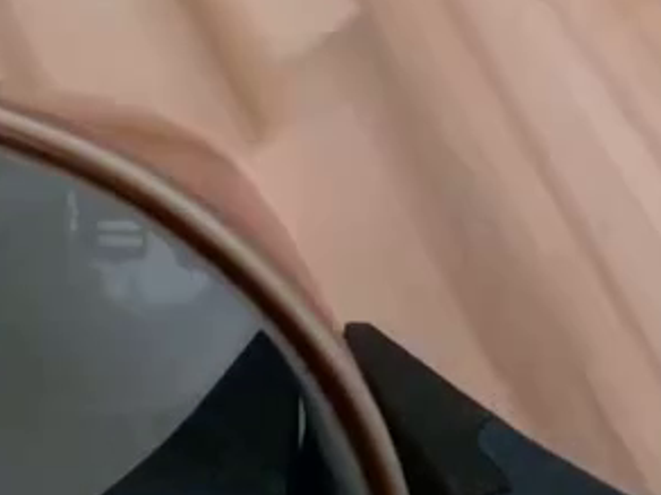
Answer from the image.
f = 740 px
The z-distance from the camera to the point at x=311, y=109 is 28.9 cm.
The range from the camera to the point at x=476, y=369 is 27.3 cm.
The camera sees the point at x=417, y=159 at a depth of 28.1 cm.
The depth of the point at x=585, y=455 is 26.6 cm.
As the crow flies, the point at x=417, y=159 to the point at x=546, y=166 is 4.6 cm.
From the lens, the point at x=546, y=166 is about 27.4 cm away.
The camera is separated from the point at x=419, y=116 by 28.2 cm.
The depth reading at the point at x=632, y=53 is 27.1 cm.
